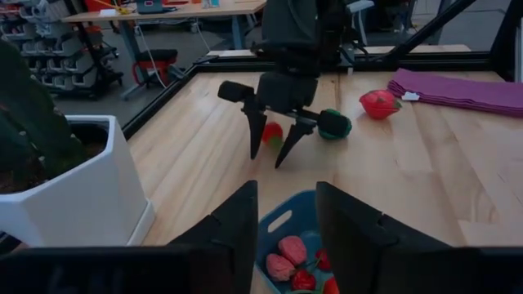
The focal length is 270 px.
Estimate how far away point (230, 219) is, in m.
0.07
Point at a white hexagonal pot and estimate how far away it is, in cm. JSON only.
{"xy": [87, 209], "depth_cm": 24.5}
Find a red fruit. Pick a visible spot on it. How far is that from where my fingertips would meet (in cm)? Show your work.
Where the fingertips would meet: at (287, 195), depth ≈ 11.0 cm
Red fruit: at (304, 280), depth ≈ 24.8 cm
Forward = object depth − fingertip depth = 24.8 − 11.0 = 13.8 cm
Right of the fingertips ≈ 2.9 cm
Down from the fingertips ≈ 10.4 cm
Total distance = √(forward² + right² + down²) = √(13.8² + 2.9² + 10.4²) = 17.5 cm
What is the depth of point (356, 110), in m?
0.51
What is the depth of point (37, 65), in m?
2.58
